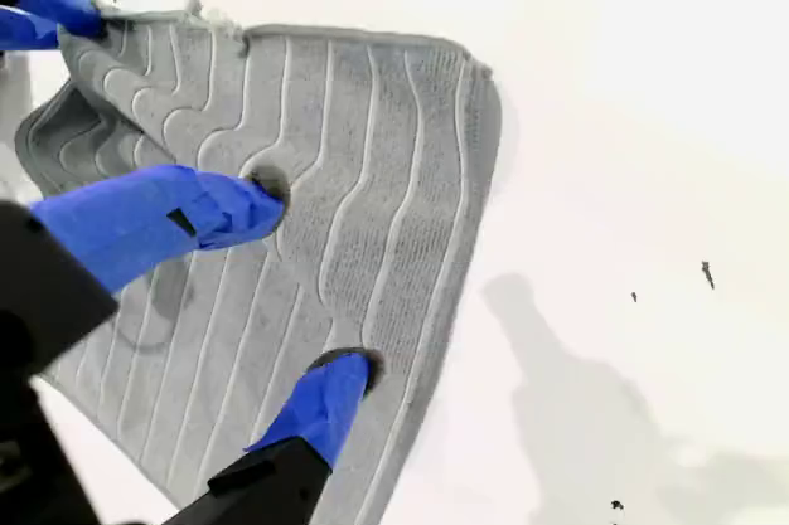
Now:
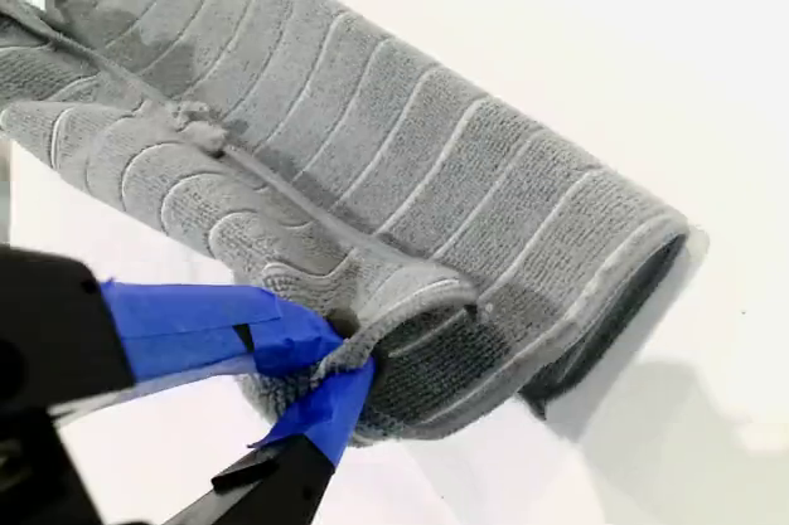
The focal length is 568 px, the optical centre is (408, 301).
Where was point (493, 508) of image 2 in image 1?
out of view
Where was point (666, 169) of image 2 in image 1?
[467, 463]
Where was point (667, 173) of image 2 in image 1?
[468, 466]
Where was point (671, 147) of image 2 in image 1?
[470, 449]
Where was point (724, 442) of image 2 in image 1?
out of view
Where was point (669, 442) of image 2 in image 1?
out of view
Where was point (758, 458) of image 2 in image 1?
out of view
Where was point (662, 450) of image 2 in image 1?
out of view
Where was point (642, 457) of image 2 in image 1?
out of view
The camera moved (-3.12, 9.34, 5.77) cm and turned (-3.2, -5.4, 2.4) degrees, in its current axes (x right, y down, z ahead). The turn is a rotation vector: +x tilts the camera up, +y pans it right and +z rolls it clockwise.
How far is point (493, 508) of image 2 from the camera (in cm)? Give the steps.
Same point in image 1: out of view, so can't triangulate
Estimated depth: about 23.4 cm
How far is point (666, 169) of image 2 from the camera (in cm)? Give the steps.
Same point in image 1: (467, 463)
Lens distortion: small
Without the rotation = (467, 463) rotated by (3.2, 5.4, -2.4) degrees = (527, 428)
Disparity in y = 428 - 169 = 259 px
Pixels from centre = 428 - 301 = 127 px
Depth = (focal length * move down - pixels from centre * move ahead) / disparity = (568 * 9.34 - 127 * 5.77) / 259 = (5305.12 - 732.79) / 259 = 4572.33 / 259 = 17.7 cm
